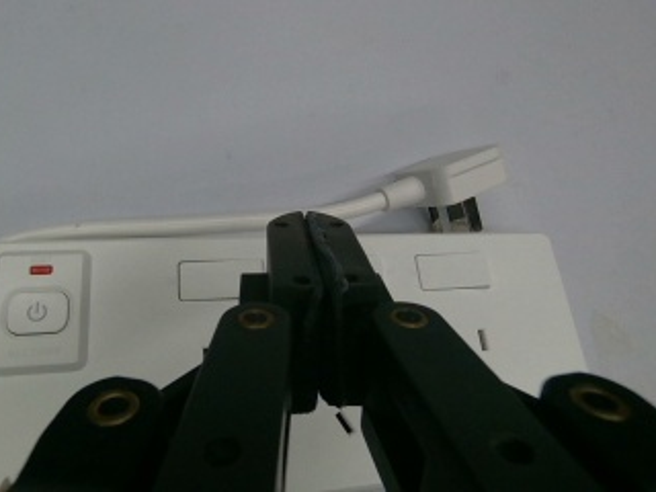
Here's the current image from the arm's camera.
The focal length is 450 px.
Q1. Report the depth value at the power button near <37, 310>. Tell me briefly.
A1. The camera is separated from the power button near <37, 310> by 5.5 inches.

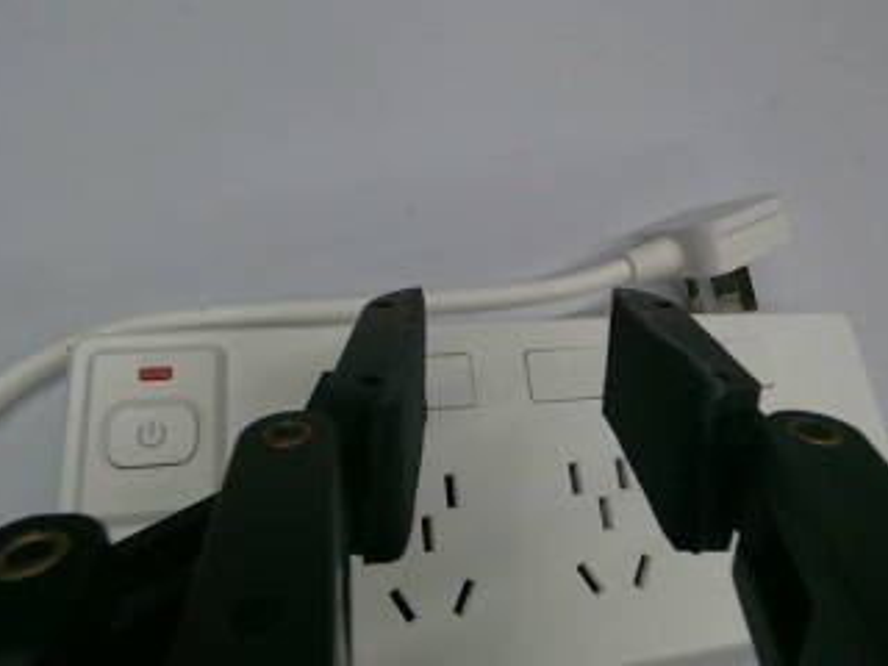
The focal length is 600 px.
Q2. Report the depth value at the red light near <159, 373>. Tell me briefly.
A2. The camera is separated from the red light near <159, 373> by 5.3 inches.

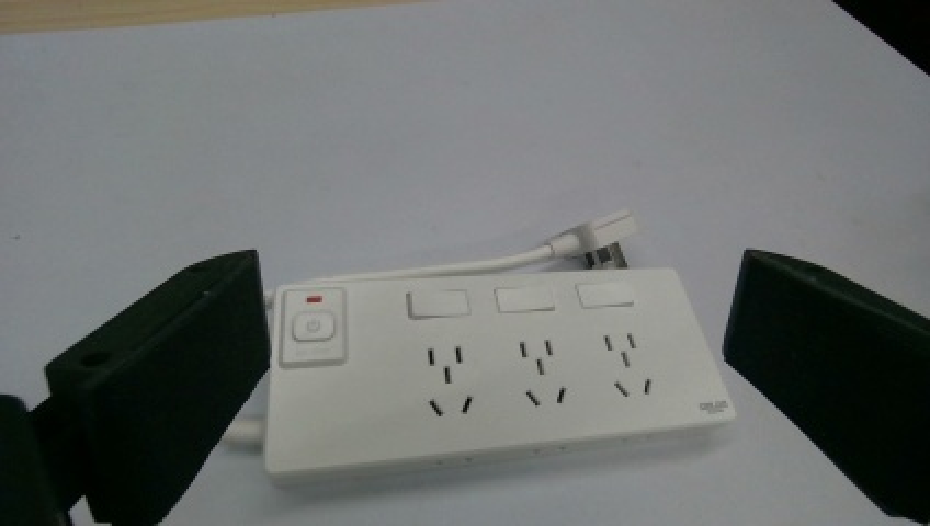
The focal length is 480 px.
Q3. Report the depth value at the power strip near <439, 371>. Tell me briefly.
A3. The camera is separated from the power strip near <439, 371> by 8.5 inches.

